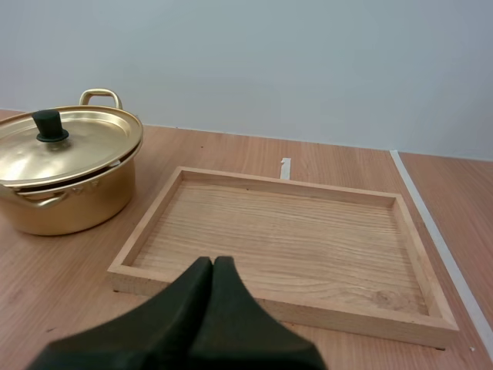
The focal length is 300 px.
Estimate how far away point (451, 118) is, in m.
0.420
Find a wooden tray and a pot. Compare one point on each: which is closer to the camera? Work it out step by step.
Wooden tray: at (285, 232), depth ~ 29.7 cm
Pot: at (65, 173), depth ~ 25.2 cm
Comparison: 25.2 < 29.7
Closer to the camera: pot
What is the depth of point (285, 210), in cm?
32.5
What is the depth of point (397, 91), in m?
0.410
